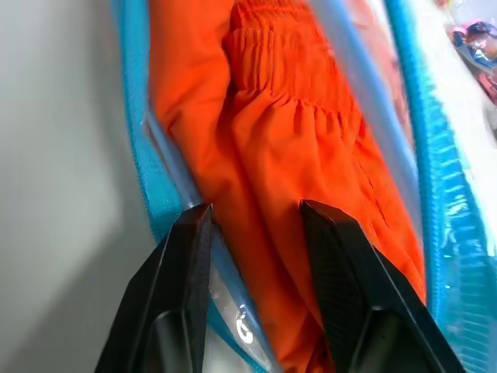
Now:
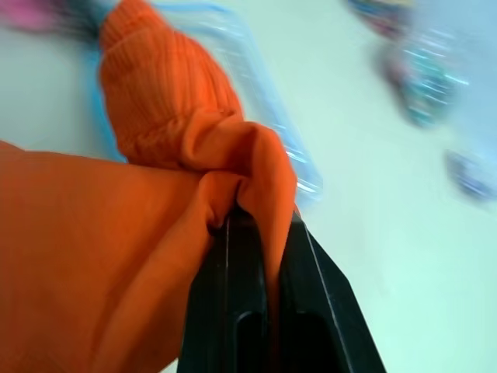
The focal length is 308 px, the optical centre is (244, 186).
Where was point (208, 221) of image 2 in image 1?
moved
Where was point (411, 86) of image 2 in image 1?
out of view
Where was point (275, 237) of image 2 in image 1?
moved
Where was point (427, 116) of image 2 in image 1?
out of view
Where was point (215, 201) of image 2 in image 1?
moved
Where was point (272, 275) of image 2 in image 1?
moved
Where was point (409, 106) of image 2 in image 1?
out of view
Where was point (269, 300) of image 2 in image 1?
on the gripper
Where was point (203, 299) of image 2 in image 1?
on the gripper
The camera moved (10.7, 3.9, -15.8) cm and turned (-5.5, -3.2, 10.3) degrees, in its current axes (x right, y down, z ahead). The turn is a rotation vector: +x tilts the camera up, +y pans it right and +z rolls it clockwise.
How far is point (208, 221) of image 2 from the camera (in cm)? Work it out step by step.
In image 1: it moved, so can't triangulate
Depth ≈ 8.0 cm
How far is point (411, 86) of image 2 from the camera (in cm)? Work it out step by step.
In image 1: out of view, so can't triangulate
Depth ≈ 51.8 cm
